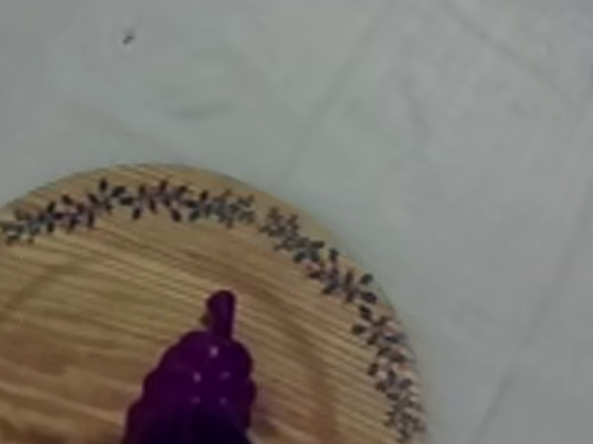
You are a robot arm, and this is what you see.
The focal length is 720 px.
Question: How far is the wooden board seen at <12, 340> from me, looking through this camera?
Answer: About 419 mm

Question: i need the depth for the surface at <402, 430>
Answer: About 392 mm

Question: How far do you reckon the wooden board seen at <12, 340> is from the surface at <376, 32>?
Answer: About 313 mm

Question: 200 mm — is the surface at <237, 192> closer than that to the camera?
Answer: No

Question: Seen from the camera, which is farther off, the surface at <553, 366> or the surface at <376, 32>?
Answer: The surface at <376, 32>

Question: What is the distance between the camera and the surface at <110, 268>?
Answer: About 432 mm

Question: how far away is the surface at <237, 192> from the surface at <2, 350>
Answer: About 177 mm

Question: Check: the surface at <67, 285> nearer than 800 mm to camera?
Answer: Yes

